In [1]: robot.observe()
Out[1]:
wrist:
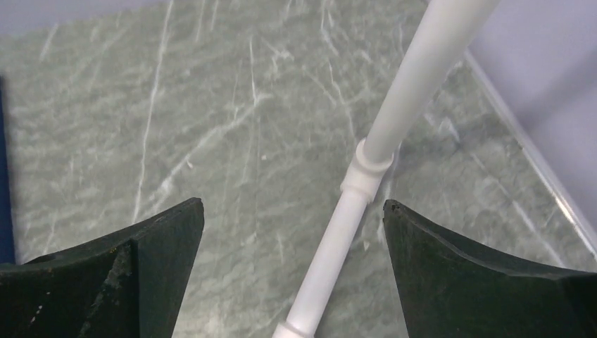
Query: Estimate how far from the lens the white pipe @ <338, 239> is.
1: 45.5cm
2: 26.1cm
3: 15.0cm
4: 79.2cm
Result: 2
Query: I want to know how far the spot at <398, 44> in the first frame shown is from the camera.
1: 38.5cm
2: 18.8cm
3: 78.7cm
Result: 1
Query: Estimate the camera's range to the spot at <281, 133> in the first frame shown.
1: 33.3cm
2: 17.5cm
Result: 1
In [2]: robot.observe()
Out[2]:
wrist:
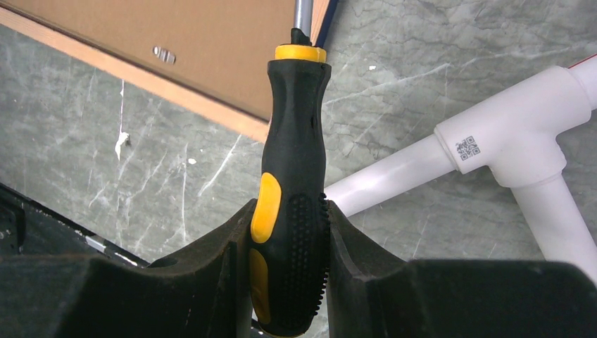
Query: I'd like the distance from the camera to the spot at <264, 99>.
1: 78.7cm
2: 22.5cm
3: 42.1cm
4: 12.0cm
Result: 2
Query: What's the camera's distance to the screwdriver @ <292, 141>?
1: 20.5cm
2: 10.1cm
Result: 2
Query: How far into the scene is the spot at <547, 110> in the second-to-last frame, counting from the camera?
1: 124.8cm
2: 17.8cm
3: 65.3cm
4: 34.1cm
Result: 4
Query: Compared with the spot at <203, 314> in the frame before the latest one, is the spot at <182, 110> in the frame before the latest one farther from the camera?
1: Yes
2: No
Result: 1
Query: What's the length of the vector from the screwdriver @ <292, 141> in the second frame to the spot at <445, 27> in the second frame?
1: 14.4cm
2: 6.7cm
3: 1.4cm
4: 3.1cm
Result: 1
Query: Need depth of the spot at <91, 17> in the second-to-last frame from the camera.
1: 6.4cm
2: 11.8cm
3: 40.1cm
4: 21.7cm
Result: 3
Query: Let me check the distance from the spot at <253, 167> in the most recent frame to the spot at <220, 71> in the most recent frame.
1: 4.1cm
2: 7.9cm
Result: 2
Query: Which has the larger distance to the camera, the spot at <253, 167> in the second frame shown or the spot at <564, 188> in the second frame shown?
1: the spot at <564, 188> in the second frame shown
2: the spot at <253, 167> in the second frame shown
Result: 2
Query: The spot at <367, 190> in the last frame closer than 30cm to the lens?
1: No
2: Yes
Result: 2
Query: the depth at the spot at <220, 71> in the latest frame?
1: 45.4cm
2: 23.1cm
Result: 2
